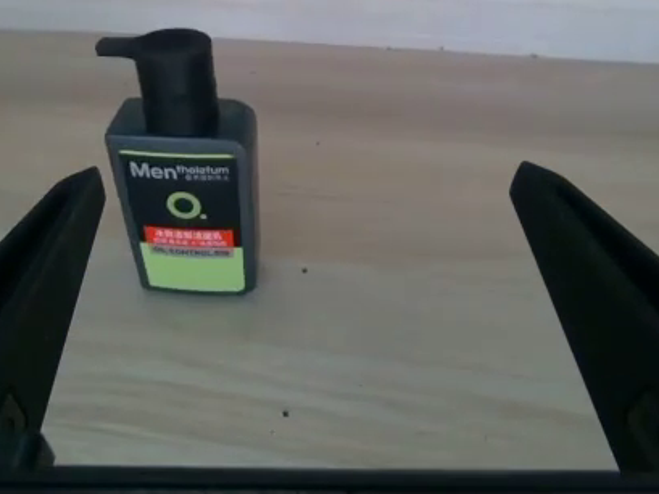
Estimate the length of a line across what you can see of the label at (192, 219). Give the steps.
Actual size ≈ 4.9 cm
Endpoints: (134, 224), (239, 216)
Size in pixels = √((239 − 134)² + (224 − 216)²) = 105 px
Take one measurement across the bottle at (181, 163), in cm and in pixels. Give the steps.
Actual size ≈ 6.1 cm
Endpoints: (113, 171), (255, 156)
Size in pixels = √((255 − 113)² + (171 − 156)²) = 143 px
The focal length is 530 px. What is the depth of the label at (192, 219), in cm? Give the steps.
Distance from the camera = focal length × actual size ÷ size in pixels = 530 × 4.9 ÷ 105 = 24.7 cm
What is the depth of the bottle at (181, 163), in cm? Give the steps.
Distance from the camera = focal length × actual size ÷ size in pixels = 530 × 6.1 ÷ 143 = 22.6 cm
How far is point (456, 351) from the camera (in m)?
0.264
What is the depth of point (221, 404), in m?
0.240
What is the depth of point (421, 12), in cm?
46.2
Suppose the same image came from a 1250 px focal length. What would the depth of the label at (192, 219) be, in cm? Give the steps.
Distance from the camera = focal length × actual size ÷ size in pixels = 1250 × 4.9 ÷ 105 = 58.3 cm
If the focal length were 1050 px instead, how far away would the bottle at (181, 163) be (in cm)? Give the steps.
Distance from the camera = focal length × actual size ÷ size in pixels = 1050 × 6.1 ÷ 143 = 44.8 cm
